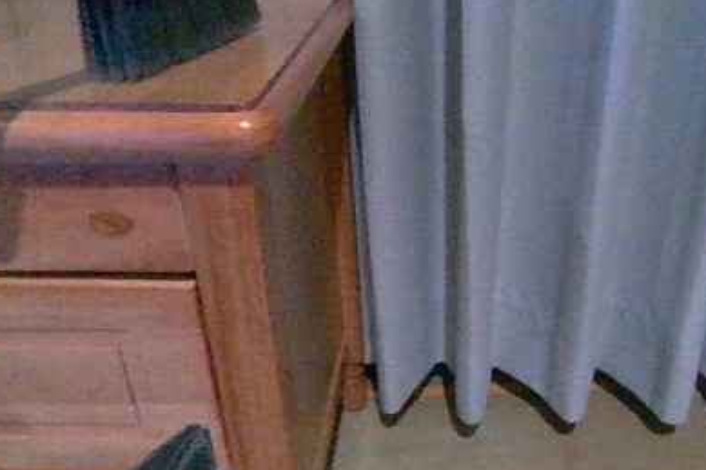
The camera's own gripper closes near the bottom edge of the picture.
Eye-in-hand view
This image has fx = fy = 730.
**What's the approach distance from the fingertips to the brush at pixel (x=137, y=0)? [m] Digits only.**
0.350

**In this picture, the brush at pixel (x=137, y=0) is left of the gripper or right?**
left

